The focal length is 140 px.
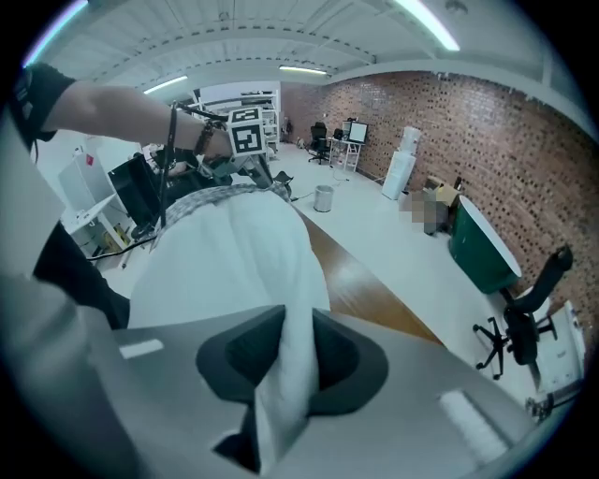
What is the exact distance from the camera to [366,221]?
5.903 feet

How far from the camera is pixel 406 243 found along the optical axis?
4.975 ft

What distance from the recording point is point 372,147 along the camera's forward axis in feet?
8.600

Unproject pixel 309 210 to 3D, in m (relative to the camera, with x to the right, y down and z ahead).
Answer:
(0.141, -0.385, 1.948)

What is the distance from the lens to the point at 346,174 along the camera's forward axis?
298.7cm

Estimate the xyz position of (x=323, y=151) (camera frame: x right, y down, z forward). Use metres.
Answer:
(0.617, -2.212, 3.294)

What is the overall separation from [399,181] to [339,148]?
5.654 feet

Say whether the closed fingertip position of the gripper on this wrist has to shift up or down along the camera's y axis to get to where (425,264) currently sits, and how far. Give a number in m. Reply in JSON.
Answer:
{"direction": "down", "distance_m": 0.246}

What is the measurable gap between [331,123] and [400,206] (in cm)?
304.0

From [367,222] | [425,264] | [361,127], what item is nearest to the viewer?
[425,264]

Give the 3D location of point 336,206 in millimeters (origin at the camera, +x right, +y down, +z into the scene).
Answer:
(547, -463, 2034)

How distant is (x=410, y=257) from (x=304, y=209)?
4.775ft

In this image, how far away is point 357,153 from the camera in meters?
2.911

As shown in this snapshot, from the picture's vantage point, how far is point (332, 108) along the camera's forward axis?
3.103 metres

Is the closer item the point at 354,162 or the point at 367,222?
the point at 367,222

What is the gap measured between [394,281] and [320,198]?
1292 millimetres

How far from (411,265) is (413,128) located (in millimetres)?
2108

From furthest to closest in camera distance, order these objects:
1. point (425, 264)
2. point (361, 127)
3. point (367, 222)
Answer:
point (361, 127), point (367, 222), point (425, 264)

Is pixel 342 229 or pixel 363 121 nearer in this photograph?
pixel 342 229

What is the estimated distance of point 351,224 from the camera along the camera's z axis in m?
1.736

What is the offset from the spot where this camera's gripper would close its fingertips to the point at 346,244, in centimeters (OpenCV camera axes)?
(52.0, 2.0, 139.0)

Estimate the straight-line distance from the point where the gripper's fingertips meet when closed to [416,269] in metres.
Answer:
1.720

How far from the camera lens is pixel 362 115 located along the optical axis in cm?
249.3

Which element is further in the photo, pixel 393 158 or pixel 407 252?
pixel 393 158

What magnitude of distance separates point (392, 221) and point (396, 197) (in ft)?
2.511

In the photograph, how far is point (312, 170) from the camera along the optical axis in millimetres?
3065
